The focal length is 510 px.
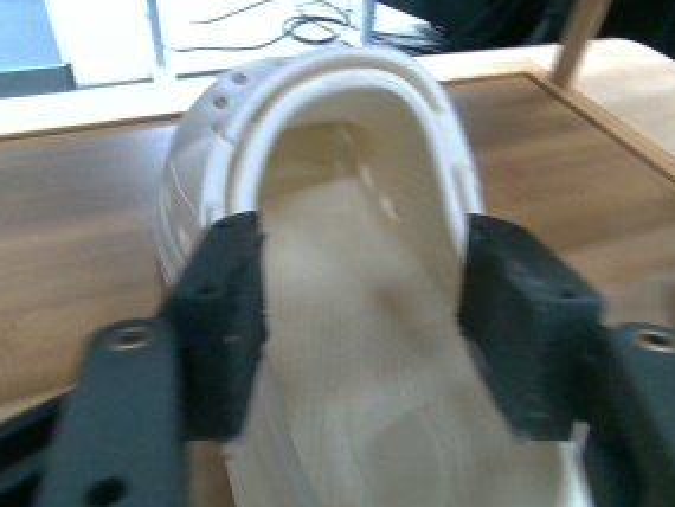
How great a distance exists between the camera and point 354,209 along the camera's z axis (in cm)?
25.4

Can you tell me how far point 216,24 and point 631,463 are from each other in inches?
82.59

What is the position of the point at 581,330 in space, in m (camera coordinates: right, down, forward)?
(0.038, 0.012, 0.080)

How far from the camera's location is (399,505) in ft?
0.563

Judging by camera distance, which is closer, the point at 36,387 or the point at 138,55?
the point at 36,387

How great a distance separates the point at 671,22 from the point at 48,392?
1.273m

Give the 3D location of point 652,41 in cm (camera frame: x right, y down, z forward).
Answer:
(66.2, -44.6, 109.0)

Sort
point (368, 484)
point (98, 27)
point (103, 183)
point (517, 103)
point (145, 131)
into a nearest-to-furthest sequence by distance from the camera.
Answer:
point (368, 484), point (103, 183), point (145, 131), point (517, 103), point (98, 27)

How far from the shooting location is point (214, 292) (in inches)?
3.21

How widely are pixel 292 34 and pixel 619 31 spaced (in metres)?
1.147

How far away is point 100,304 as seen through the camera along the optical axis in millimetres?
218

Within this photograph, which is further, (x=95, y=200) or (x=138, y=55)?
(x=138, y=55)

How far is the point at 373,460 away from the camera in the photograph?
18.2 cm

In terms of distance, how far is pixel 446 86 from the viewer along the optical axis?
1.300 ft

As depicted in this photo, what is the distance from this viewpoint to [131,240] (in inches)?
9.74

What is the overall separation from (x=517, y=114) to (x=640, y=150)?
0.274 ft

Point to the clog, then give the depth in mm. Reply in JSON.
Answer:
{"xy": [351, 216], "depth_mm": 253}

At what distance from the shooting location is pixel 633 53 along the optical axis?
0.489 metres
